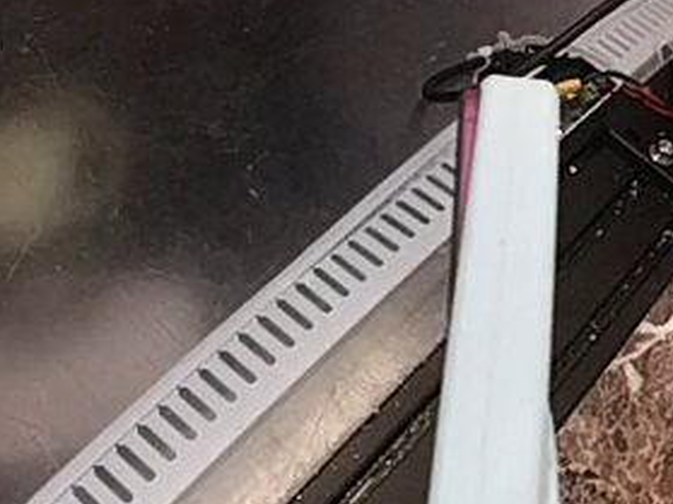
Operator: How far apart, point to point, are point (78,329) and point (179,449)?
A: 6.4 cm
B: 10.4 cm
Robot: A
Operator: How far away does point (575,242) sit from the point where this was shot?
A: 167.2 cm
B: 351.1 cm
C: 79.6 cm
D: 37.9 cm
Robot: D
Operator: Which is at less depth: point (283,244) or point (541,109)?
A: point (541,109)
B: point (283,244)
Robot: A
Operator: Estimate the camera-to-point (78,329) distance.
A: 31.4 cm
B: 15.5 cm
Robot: A
